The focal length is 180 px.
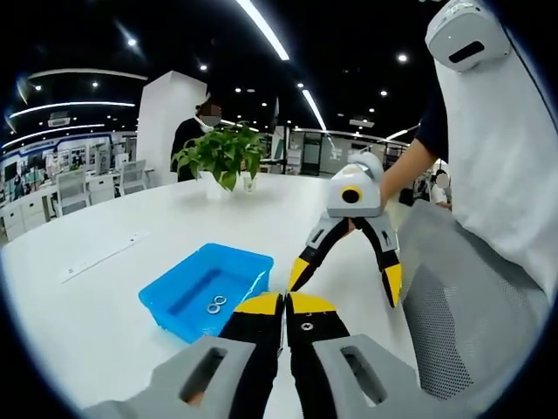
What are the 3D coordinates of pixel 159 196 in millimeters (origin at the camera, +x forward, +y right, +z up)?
(770, -607, 62)

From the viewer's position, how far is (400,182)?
0.277 meters

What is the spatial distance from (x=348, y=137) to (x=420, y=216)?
5585 mm

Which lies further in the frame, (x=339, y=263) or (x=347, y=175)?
(x=339, y=263)

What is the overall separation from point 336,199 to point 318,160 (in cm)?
550.6

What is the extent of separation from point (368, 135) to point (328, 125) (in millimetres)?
1331

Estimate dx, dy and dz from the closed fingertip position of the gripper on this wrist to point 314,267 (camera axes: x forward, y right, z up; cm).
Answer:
(12.3, 4.0, -2.0)

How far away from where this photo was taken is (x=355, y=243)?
44.7 centimetres

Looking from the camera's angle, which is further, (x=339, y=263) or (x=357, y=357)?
(x=339, y=263)

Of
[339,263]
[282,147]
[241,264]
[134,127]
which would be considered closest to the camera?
[241,264]

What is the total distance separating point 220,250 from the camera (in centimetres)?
29.2

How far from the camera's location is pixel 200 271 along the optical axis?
267mm

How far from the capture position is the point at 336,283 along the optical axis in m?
0.293

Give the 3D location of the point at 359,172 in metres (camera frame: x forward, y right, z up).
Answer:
(0.216, 0.098, 0.047)

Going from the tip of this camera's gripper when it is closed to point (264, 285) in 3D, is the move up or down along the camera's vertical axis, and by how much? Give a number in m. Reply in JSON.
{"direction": "down", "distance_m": 0.052}

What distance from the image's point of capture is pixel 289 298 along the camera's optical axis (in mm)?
100

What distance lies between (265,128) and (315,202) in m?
4.915

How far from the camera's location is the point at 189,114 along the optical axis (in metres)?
2.841

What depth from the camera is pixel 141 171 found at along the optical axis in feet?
7.097

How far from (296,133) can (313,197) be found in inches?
198.69

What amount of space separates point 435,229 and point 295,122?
5829 millimetres

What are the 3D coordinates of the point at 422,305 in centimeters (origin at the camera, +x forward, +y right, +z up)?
(21.4, 24.1, -16.6)

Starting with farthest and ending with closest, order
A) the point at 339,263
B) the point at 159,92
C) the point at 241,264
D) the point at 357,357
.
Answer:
the point at 159,92, the point at 339,263, the point at 241,264, the point at 357,357

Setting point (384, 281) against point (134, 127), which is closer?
point (384, 281)

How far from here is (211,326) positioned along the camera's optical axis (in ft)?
0.601

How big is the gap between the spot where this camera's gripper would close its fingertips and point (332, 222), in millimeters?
163

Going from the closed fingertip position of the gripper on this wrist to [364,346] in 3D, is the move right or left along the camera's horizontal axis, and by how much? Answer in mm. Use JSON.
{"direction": "right", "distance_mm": 26}
